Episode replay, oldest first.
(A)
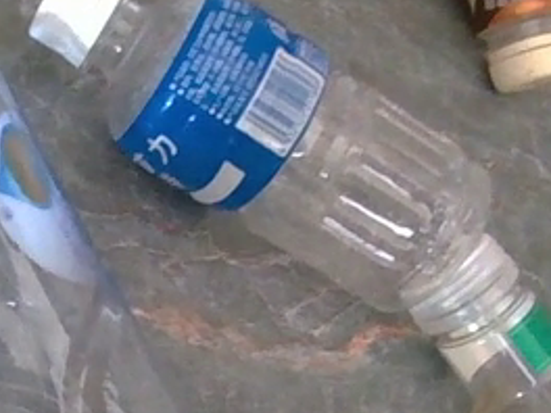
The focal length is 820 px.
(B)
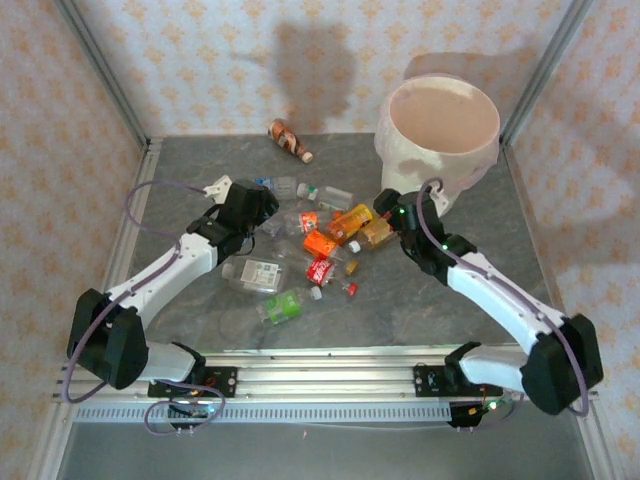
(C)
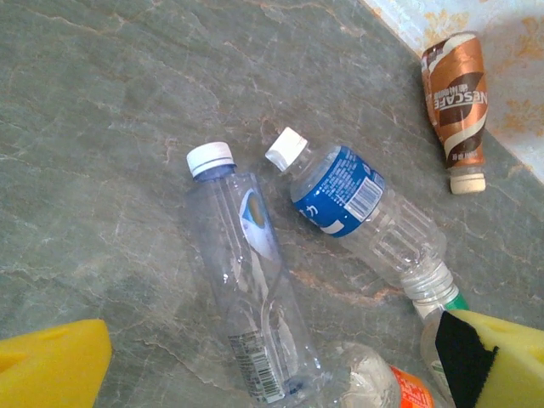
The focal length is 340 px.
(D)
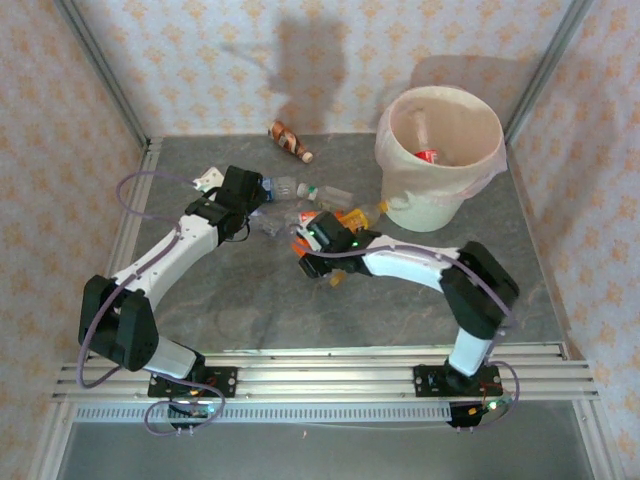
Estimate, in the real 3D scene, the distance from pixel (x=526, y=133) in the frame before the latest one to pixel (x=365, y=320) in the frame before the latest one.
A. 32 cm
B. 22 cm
A
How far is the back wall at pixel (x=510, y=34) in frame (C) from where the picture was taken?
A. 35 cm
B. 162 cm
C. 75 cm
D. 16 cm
A
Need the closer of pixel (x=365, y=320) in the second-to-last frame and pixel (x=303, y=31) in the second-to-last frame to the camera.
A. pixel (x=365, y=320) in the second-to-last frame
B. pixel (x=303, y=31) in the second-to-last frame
A
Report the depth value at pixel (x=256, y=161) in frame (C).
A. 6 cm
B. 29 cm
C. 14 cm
B
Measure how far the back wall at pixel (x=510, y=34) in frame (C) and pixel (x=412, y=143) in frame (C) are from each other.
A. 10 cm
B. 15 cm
B
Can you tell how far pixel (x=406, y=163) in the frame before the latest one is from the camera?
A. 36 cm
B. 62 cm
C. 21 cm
A
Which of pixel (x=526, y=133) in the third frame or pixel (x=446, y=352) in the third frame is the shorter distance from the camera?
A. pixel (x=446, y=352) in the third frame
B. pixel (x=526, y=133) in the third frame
A
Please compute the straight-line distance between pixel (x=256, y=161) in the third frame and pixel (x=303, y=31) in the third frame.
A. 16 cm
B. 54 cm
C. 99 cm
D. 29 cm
A
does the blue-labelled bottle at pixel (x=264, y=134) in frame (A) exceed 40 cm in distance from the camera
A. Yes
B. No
B
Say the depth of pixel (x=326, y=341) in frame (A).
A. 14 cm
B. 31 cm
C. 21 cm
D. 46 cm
B
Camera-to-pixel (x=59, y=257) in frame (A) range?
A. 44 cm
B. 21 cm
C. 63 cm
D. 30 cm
B
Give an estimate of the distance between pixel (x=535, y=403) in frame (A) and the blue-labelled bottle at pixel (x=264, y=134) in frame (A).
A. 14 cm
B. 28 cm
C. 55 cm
A
